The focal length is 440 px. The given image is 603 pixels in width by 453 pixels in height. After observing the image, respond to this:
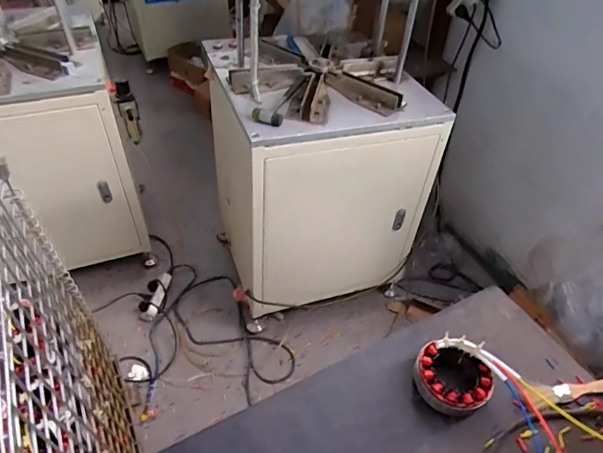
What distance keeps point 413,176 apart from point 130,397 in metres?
1.049

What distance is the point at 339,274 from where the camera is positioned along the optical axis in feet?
4.672

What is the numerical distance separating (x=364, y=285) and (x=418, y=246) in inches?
14.98

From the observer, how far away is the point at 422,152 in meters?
1.173

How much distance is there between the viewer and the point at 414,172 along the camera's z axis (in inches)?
48.05

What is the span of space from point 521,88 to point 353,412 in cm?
180.2

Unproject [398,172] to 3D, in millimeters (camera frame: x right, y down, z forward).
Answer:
(266, -148, 1211)

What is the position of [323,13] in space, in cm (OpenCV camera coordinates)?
(7.8, -74.7, 154.8)

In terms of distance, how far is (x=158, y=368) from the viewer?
4.665 feet

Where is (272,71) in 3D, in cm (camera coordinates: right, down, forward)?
(-7.5, -39.7, 112.9)

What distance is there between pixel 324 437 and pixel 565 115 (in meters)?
1.923

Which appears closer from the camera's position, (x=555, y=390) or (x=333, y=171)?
(x=555, y=390)

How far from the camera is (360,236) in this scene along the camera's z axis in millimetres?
1348

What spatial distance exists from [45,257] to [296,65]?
765 millimetres

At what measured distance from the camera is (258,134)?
39.41 inches

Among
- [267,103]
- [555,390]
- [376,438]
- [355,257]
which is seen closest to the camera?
[376,438]

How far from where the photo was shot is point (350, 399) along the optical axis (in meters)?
0.519

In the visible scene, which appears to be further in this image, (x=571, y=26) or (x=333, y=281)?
(x=571, y=26)

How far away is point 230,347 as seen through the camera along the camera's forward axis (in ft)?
4.810

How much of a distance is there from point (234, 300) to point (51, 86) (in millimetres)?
883

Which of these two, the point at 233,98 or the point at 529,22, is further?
the point at 529,22

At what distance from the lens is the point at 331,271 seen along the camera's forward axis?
4.602 ft

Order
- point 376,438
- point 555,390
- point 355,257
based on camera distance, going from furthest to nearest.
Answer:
point 355,257 > point 555,390 > point 376,438
